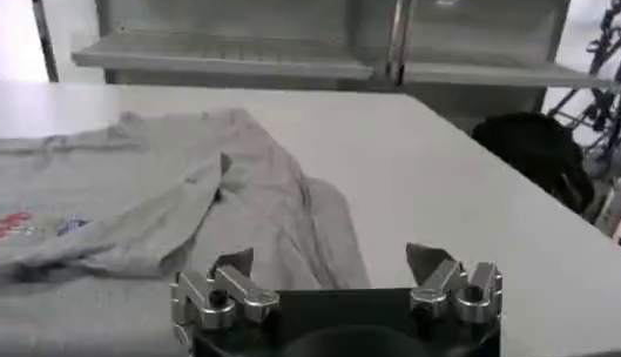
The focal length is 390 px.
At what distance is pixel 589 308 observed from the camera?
0.272 metres

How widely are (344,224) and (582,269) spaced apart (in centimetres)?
20.0

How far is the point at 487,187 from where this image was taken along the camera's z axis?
1.428ft

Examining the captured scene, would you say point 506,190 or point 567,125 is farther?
point 567,125

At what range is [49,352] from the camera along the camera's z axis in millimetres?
215

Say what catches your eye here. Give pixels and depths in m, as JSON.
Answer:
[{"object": "crumpled cloth", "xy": [180, 209], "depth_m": 0.346}]

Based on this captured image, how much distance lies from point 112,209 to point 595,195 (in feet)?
5.465

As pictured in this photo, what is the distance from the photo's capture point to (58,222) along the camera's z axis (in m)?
0.320

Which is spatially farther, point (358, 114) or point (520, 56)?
point (520, 56)

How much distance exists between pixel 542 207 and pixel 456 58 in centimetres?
132.8

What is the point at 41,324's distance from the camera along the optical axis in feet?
0.751

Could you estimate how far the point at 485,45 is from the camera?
1695 millimetres

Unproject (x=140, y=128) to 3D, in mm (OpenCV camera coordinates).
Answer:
(-218, -64, 503)

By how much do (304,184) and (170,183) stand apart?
0.434ft

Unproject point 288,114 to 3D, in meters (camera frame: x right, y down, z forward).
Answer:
(-0.034, -0.100, 0.607)

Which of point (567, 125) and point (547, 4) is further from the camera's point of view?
point (567, 125)

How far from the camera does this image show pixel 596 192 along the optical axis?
1457 millimetres

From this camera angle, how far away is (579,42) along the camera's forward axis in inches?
69.69
